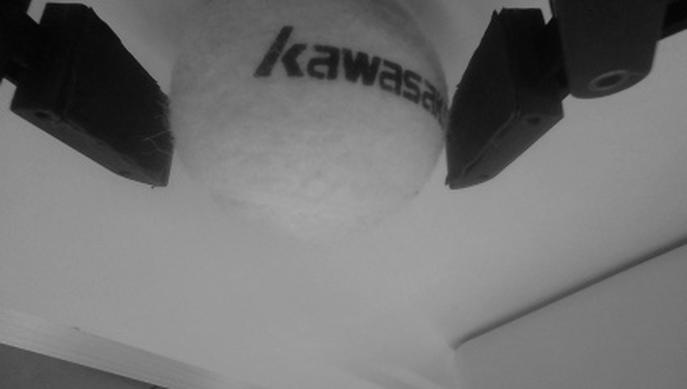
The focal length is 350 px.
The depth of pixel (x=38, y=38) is 64mm.
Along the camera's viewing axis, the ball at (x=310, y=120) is 58mm out.
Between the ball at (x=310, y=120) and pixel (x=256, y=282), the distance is 152mm.
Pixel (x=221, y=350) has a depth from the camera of 234mm.
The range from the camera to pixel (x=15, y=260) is 172mm.
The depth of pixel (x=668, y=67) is 124mm.
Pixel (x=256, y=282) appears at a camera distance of 191mm.
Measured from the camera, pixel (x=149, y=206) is 154mm away.
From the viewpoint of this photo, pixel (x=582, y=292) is 200mm away.
